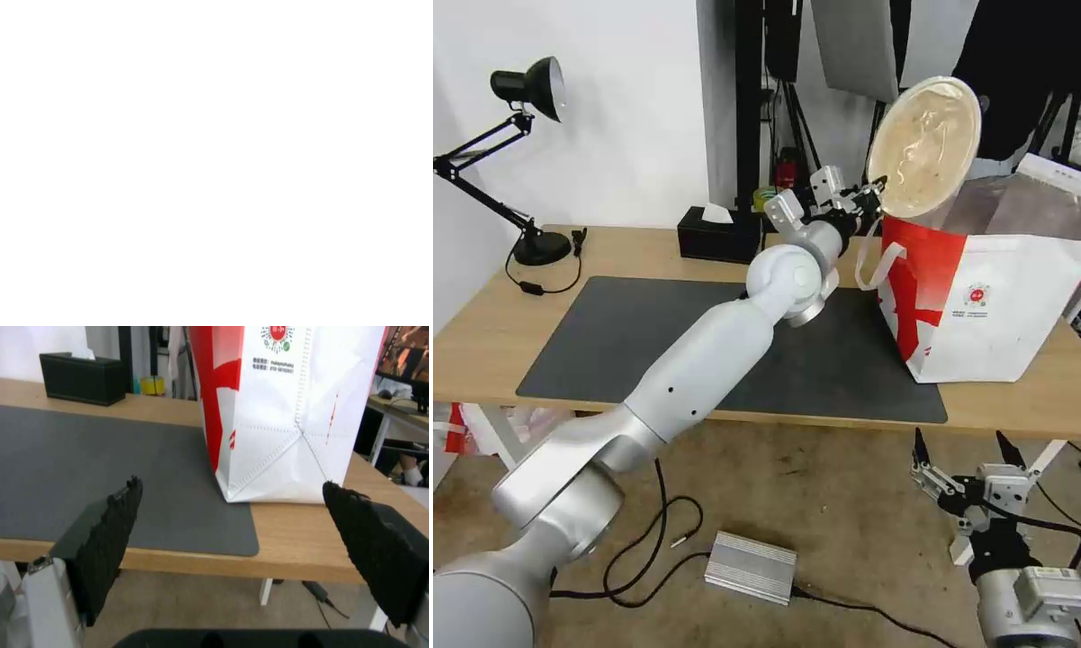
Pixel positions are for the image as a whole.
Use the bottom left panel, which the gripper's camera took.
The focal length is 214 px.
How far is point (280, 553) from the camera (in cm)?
26.3
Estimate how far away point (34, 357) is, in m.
0.74
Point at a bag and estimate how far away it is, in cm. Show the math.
Position in the image: (286, 415)
Opposite edges: (202, 414), (362, 414)
Apparent size = 362 − 202 = 160 px
Real size ≈ 23.4 cm
Depth = focal length × real size / apparent size = 214 × 23.4 / 160 = 31.3 cm
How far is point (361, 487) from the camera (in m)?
0.43
